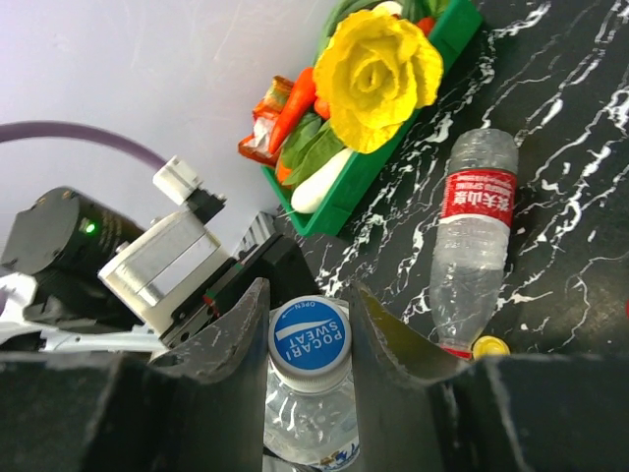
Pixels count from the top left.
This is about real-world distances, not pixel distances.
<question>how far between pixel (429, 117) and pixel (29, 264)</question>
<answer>~45.4 centimeters</answer>
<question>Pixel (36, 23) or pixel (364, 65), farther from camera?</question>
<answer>Pixel (36, 23)</answer>
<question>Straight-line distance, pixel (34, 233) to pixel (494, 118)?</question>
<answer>~43.6 centimeters</answer>
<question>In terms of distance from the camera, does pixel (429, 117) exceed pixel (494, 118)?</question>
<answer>Yes</answer>
